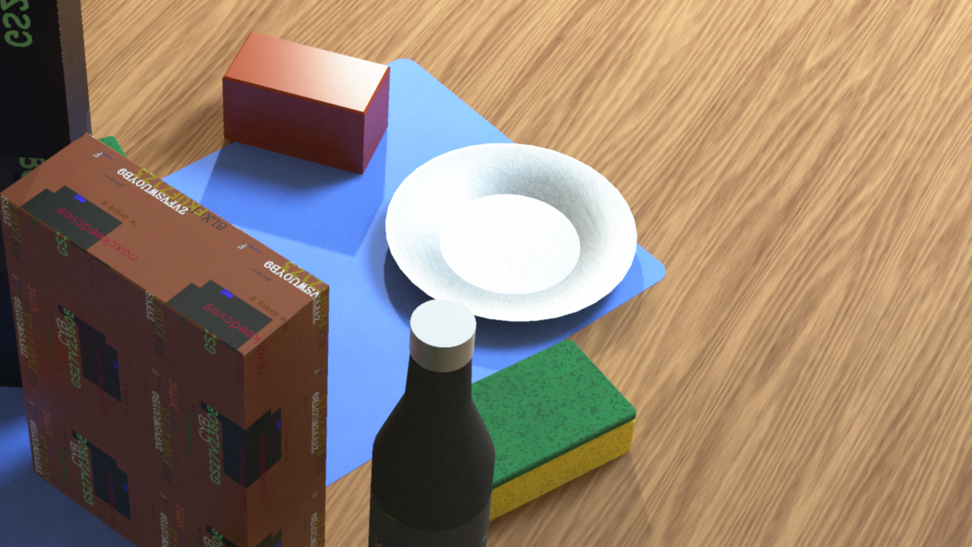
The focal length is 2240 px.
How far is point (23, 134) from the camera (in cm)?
113.7
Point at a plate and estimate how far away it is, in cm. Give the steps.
Position in the image: (511, 232)
Endpoints: (386, 232), (635, 232)
Size in pixels = 635 − 386 = 249 px
Physical size ≈ 15.3 cm
Depth = focal length × physical size / size in pixels = 2240 × 15.3 / 249 = 137.6 cm
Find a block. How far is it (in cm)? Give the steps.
Position in the image: (306, 102)
Endpoints: (222, 81), (387, 123)
Size in pixels = √((387 − 222)² + (123 − 81)²) = 170 px
Physical size ≈ 10.9 cm
Depth = focal length × physical size / size in pixels = 2240 × 10.9 / 170 = 143.6 cm
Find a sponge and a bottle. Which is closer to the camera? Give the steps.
Sponge: pixel (550, 423), depth ≈ 124.0 cm
Bottle: pixel (433, 443), depth ≈ 105.2 cm
Depths: 105.2 < 124.0
Closer to the camera: bottle
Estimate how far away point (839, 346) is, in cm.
134.3
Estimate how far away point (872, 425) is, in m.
1.301
